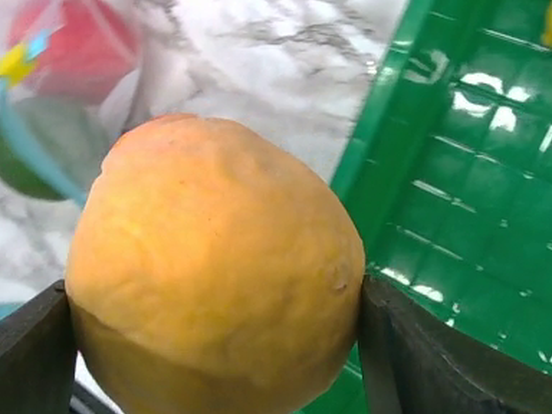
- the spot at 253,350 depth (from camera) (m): 0.12
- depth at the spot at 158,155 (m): 0.13
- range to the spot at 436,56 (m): 0.27
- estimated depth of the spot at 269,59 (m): 0.35
